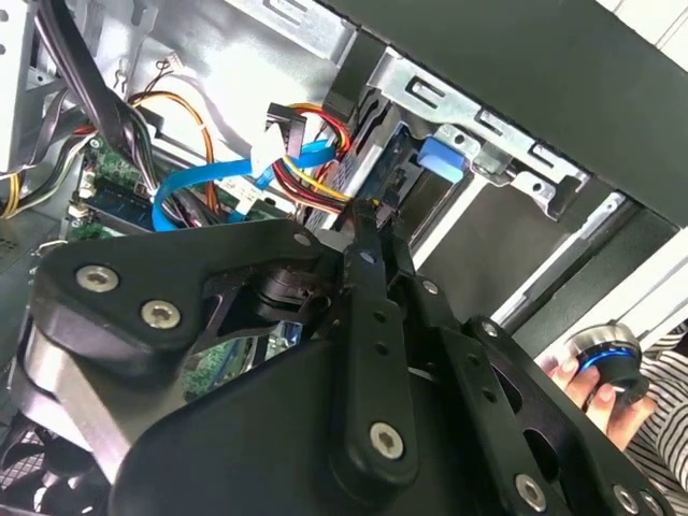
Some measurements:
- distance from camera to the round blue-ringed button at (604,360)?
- about 38.7 centimeters
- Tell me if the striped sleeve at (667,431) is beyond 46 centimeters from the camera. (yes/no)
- yes
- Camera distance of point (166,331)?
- about 6.7 centimeters
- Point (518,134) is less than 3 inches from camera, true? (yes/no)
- no
